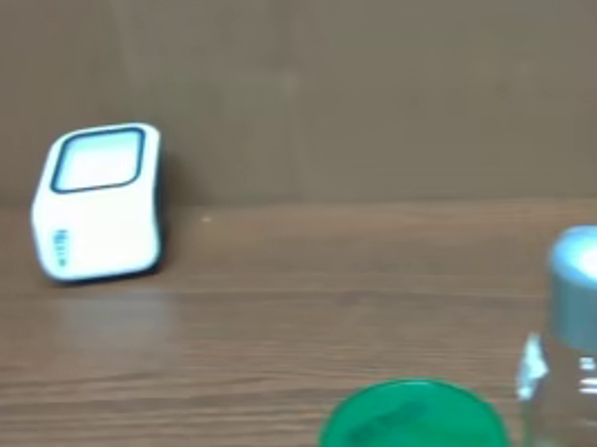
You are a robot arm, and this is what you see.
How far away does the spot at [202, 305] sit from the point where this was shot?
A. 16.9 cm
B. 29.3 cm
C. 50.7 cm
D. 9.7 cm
C
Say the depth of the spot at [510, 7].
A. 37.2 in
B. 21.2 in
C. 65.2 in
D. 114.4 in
B
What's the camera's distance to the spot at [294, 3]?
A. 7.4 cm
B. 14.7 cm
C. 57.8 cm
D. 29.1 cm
C
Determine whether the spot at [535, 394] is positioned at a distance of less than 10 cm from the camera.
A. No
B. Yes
A
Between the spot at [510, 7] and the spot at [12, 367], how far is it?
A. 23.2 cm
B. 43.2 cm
B
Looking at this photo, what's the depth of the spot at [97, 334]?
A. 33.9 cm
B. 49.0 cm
B
